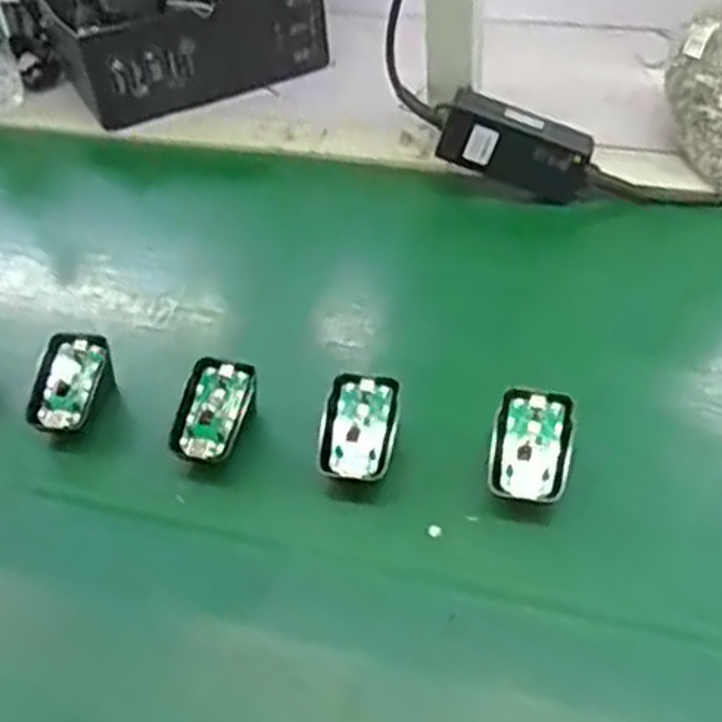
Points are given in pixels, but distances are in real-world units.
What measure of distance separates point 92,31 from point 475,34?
359mm

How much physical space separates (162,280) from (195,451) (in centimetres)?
52.8

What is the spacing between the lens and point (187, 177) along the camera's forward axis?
0.958 meters

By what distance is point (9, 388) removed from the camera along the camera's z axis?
0.627 m

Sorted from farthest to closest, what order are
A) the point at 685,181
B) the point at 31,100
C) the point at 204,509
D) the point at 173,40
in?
the point at 31,100, the point at 173,40, the point at 685,181, the point at 204,509

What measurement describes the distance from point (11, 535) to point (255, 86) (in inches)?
21.20

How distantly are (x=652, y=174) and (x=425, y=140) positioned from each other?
0.657 feet

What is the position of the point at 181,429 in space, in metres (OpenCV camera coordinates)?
(-0.111, 0.043, 0.563)

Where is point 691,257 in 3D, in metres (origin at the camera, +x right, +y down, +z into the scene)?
(0.254, -0.079, 0.708)

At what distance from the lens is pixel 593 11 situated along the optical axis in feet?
3.318

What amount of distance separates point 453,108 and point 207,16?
0.287m

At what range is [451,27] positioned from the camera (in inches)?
27.80

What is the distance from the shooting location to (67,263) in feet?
3.308

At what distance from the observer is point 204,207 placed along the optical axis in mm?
992

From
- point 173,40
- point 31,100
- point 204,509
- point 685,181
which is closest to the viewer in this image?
point 204,509

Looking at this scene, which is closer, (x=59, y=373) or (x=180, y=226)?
(x=59, y=373)

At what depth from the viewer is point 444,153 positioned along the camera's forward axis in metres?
0.735

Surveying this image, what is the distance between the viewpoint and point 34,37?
0.981 meters

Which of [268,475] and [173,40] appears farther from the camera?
[173,40]

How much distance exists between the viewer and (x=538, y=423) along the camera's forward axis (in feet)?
1.761

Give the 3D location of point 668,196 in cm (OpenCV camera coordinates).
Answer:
(24.0, -12.8, 72.2)

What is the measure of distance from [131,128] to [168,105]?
4.2cm

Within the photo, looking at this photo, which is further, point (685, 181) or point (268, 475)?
point (685, 181)
